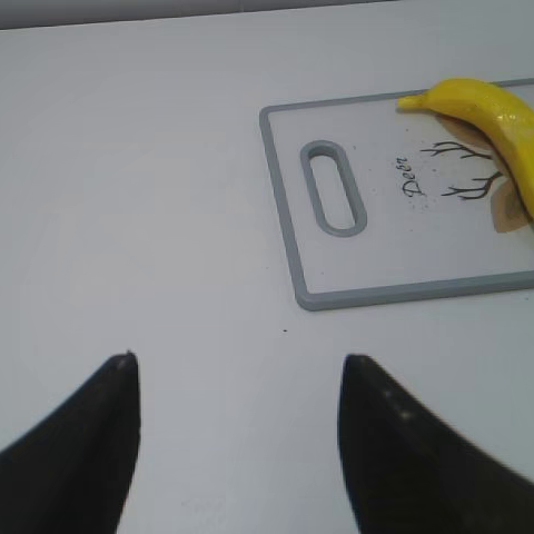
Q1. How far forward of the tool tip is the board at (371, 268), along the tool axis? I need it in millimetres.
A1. ~276 millimetres

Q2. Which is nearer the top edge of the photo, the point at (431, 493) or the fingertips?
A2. the fingertips

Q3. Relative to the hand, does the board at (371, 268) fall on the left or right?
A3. right

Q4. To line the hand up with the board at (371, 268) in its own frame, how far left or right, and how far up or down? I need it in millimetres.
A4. right by 102 millimetres; down by 83 millimetres

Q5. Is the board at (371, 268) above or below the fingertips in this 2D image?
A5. above

